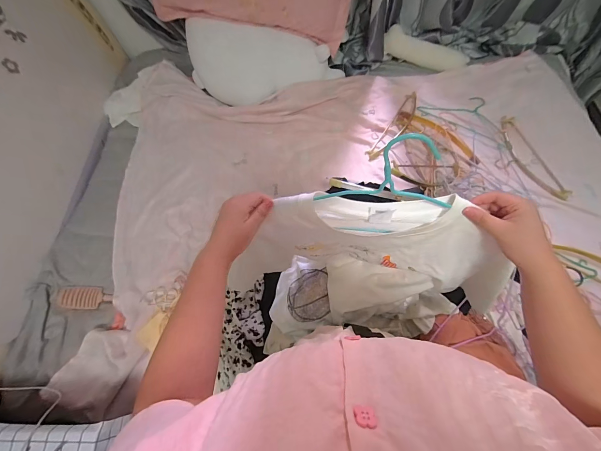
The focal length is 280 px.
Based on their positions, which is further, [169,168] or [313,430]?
[169,168]

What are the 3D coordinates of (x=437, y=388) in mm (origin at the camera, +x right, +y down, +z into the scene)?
(102, 121, 211)

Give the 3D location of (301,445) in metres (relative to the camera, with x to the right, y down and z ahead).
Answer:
(0.001, 0.140, 0.180)

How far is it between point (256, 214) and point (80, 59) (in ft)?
3.98

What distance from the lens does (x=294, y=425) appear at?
19.2 centimetres

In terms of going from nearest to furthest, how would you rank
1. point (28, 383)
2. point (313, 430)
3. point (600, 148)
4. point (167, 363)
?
point (313, 430) < point (167, 363) < point (28, 383) < point (600, 148)

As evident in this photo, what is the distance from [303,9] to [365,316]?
106.1cm

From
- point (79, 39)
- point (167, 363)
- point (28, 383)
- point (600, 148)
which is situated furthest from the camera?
point (79, 39)

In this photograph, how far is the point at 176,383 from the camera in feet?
1.01

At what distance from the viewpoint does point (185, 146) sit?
1.11 metres

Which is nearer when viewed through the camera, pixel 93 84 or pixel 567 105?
pixel 567 105

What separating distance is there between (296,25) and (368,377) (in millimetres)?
1200

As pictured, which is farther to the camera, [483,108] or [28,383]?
[483,108]

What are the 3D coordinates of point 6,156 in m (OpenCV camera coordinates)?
(-0.923, -0.216, 0.889)

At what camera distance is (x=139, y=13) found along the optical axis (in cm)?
109.7

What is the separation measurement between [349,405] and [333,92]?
1207mm

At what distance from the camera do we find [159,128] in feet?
3.70

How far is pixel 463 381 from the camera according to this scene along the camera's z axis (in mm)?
214

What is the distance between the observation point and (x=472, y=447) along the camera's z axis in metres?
0.17

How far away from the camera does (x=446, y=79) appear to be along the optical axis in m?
1.18

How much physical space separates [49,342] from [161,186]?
580 millimetres

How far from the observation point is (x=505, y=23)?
1178 millimetres

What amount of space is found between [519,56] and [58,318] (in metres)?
1.89
